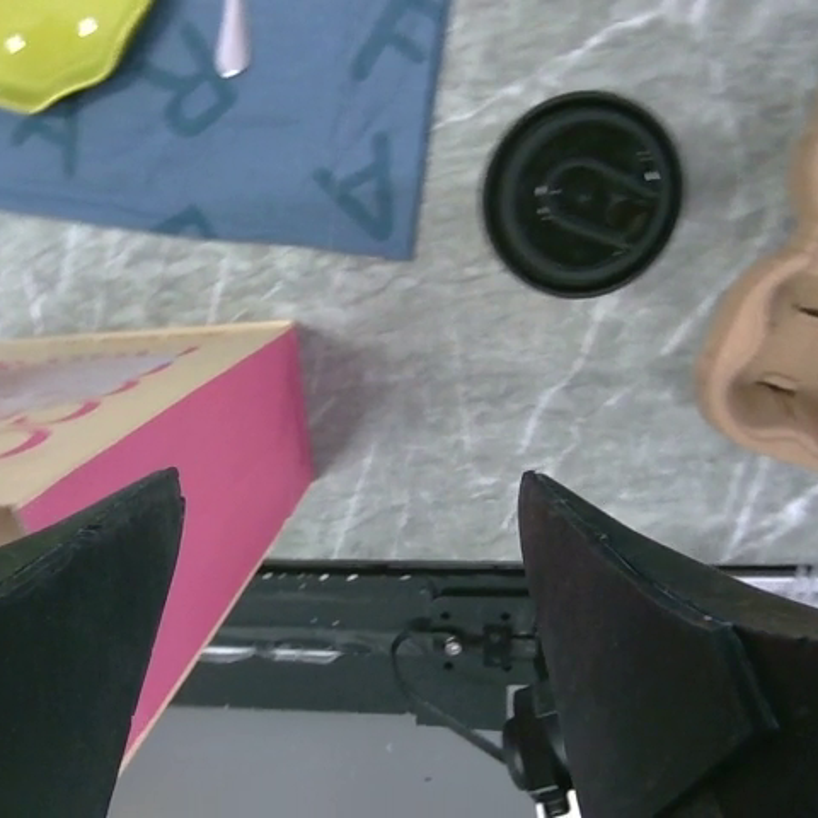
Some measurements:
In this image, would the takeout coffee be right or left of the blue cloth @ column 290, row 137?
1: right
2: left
1
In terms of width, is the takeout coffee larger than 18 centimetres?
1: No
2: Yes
1
